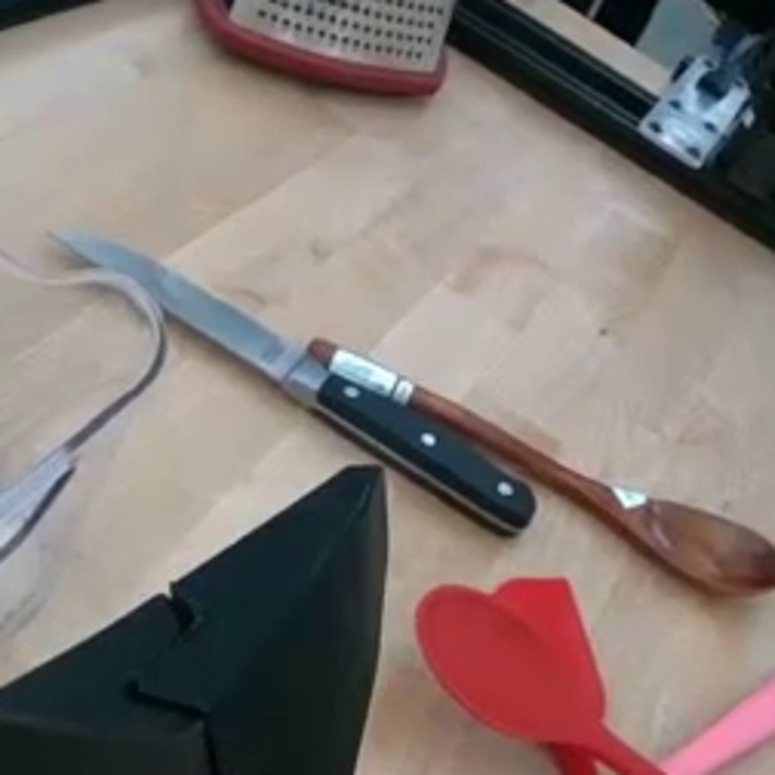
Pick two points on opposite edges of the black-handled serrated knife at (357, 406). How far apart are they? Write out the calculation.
Actual size ~ 21.4 cm
Edges: (90, 234), (529, 517)
Size in the image = sqrt((529 - 90)**2 + (517 - 234)**2) = 522 px
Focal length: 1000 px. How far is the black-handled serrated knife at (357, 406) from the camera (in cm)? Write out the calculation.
Depth = focal length * actual size / size in the image = 1000 * 21.4 / 522 = 41.0 cm
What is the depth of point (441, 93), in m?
0.63
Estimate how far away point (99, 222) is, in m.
0.43
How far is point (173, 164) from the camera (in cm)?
47.6
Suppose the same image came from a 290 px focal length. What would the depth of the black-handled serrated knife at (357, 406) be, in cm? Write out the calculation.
Depth = focal length * actual size / size in the image = 290 * 21.4 / 522 = 11.9 cm
